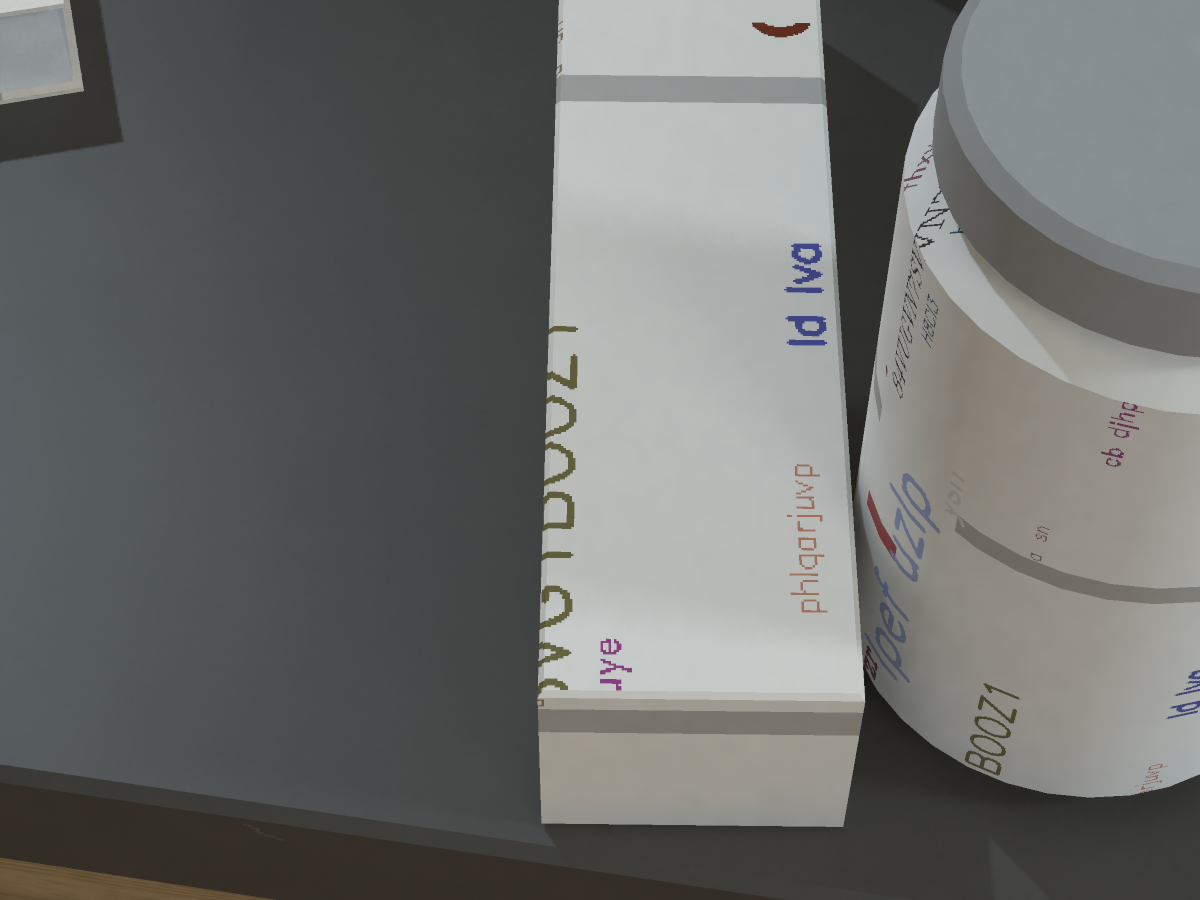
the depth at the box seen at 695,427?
Approximately 35.8 cm.

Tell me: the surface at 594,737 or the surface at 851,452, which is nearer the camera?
The surface at 594,737, I think.

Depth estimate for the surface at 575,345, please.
Maybe 36.8 cm.

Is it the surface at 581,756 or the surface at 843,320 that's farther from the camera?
I'd go with the surface at 843,320.

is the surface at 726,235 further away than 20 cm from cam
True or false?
True

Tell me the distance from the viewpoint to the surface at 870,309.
About 42.2 cm from the camera.

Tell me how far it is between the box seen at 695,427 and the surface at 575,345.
Best guess: 2.4 cm.

